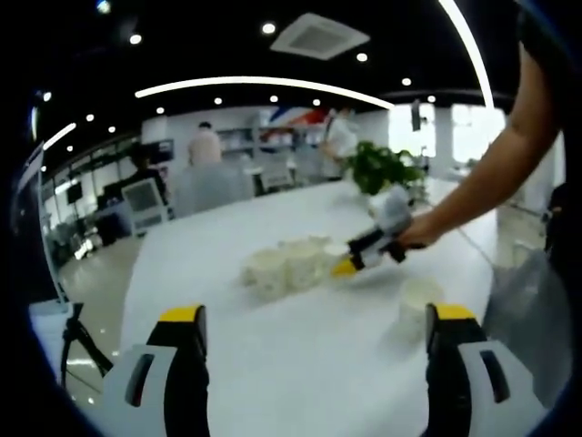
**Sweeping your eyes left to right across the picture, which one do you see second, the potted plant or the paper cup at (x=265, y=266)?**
the potted plant

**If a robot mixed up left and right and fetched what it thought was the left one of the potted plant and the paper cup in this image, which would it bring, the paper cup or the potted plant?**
the potted plant

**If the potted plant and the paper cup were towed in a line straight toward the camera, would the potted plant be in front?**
no

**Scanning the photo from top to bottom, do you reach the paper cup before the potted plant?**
no

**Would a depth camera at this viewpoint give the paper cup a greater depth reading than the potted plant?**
no

